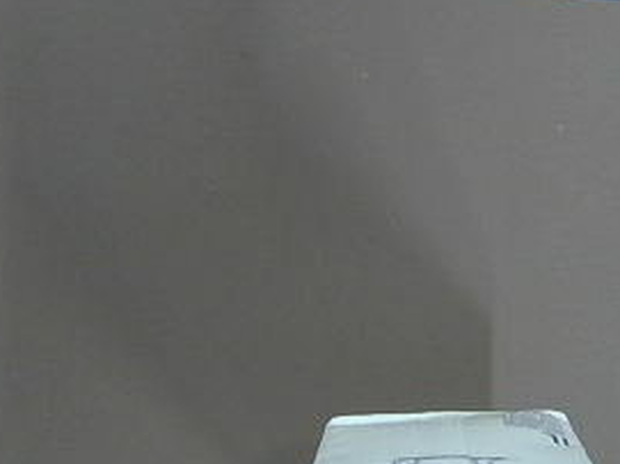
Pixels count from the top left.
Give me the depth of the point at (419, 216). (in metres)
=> I'd estimate 0.367 m.
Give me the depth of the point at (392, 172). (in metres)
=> I'd estimate 0.366 m.
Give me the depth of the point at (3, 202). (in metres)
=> I'd estimate 0.384 m.
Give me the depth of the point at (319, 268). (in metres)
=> I'd estimate 0.373 m.
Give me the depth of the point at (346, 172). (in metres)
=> I'd estimate 0.368 m.
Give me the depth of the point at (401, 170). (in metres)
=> I'd estimate 0.366 m.
